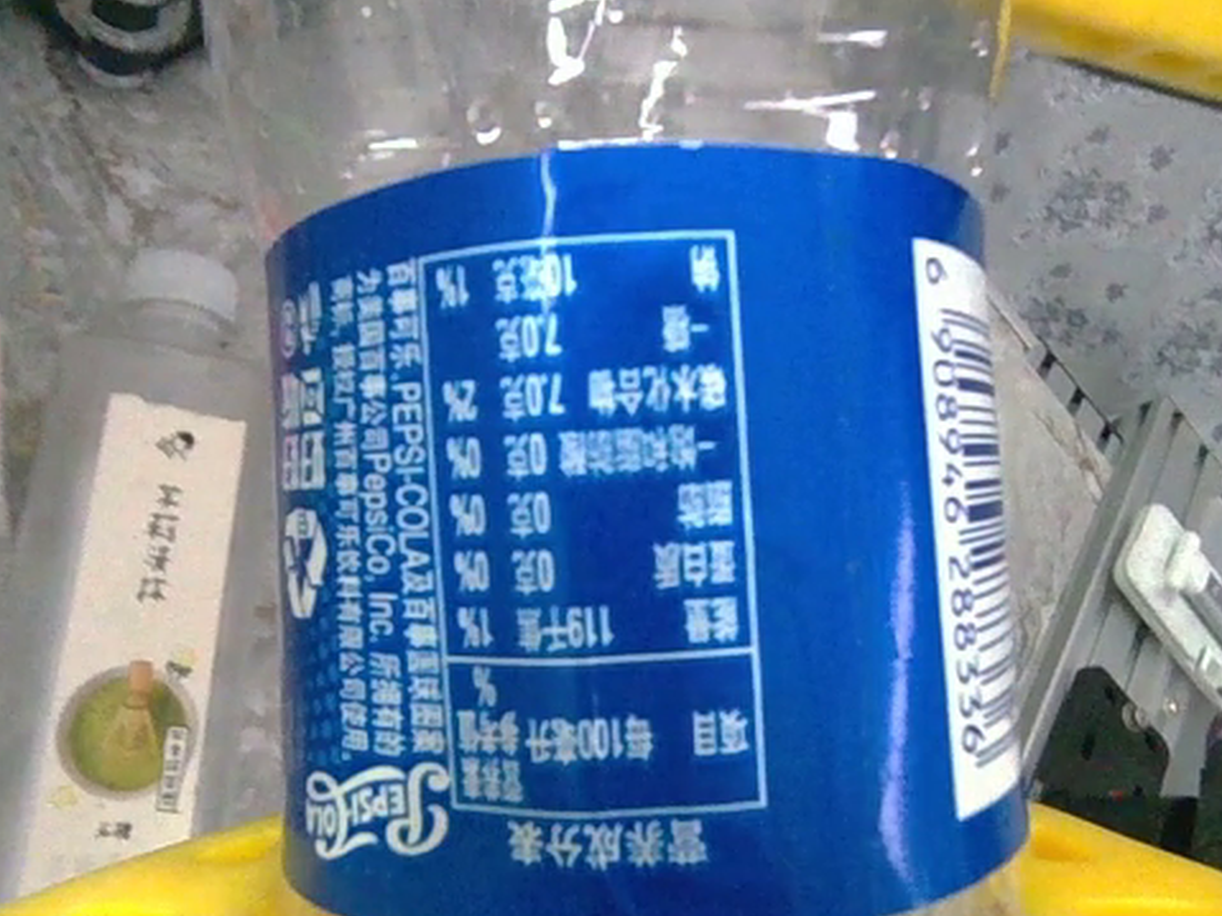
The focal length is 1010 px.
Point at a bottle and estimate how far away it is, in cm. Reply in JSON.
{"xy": [654, 815], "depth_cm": 5.4}
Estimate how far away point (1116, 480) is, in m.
0.578
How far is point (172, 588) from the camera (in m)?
0.242
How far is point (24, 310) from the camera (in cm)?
29.6
